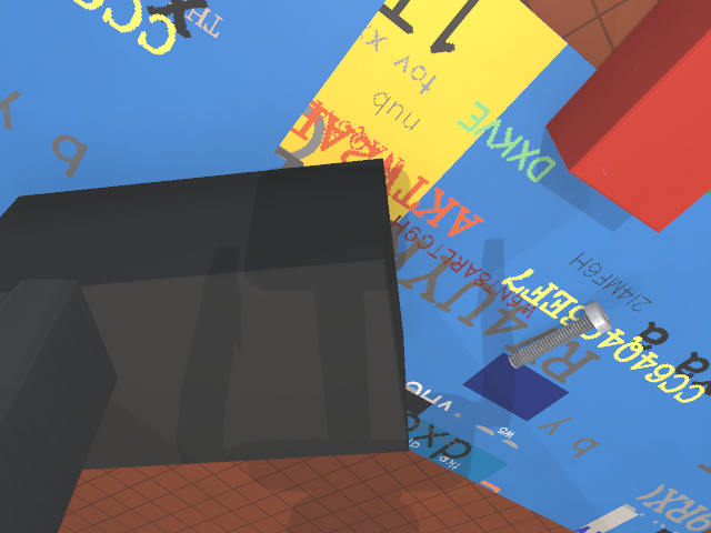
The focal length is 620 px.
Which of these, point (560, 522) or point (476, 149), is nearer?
point (476, 149)

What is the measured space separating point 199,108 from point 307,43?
5.1 centimetres

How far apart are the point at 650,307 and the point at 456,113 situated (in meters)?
0.14

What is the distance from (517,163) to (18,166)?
8.28 inches

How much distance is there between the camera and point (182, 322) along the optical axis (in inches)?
8.54

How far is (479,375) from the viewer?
333 mm

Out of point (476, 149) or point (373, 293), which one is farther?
point (476, 149)

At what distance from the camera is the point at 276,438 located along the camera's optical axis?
25.5cm

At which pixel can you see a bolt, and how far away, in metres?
(563, 334), 0.299 metres

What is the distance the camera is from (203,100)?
0.24m

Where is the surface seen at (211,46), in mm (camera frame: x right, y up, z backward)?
(-53, 82, -228)

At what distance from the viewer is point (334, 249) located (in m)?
0.21

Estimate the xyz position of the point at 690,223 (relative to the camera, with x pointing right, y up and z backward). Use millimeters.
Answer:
(147, 19, -270)

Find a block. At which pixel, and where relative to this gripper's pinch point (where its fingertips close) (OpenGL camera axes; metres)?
[647,117], offset (0.083, 0.056, -0.122)

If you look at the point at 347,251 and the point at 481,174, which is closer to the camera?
the point at 347,251

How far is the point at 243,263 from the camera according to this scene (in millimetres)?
207

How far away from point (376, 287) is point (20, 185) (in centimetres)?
17.0

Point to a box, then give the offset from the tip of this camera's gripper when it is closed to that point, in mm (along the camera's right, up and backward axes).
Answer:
(231,311), offset (-54, -8, -135)

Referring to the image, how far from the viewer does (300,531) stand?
1.440ft

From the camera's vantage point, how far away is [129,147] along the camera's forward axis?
25.5 cm
